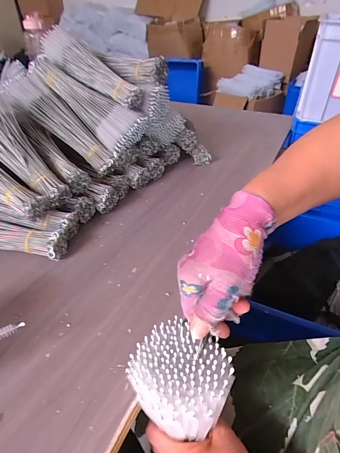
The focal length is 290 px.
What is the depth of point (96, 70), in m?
0.56
